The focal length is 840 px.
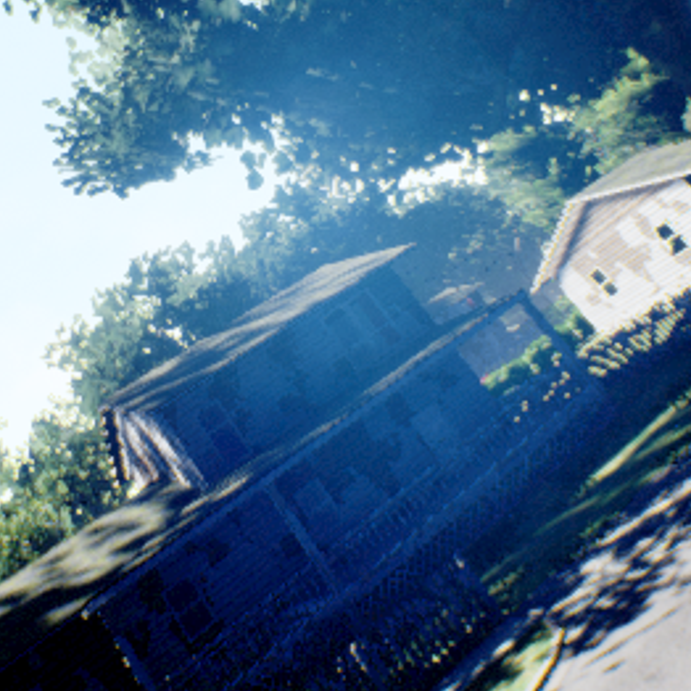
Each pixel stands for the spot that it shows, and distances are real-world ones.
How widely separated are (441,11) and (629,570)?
1544 cm

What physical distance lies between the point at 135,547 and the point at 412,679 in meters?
12.8

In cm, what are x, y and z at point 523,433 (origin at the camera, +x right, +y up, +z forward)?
(522, -246, 2773)

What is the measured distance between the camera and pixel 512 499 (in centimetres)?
2480

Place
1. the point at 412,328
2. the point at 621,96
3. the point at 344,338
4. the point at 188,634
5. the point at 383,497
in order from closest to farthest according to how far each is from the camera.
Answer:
1. the point at 188,634
2. the point at 383,497
3. the point at 412,328
4. the point at 344,338
5. the point at 621,96

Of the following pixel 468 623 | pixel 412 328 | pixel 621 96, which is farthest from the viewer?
pixel 621 96

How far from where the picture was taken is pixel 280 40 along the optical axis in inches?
740

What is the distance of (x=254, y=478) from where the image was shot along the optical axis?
22.5m

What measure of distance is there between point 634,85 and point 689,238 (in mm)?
8841

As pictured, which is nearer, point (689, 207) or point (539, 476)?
point (539, 476)

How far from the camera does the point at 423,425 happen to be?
99.3 ft

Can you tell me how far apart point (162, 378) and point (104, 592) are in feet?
35.4

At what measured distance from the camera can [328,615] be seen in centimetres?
2215

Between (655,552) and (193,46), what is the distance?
14.7 m

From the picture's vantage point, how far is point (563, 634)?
13.7m

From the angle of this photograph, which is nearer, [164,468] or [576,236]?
[164,468]

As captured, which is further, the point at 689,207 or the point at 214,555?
the point at 689,207

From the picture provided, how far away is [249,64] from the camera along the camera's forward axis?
20.6m

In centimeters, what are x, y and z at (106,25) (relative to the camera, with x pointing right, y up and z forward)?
(-675, 906, 2212)

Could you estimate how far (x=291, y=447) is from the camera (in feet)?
78.9

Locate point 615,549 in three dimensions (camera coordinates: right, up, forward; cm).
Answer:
(433, -322, 1562)

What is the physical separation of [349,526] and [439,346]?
6.76 meters

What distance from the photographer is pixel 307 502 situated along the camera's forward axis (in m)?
38.4
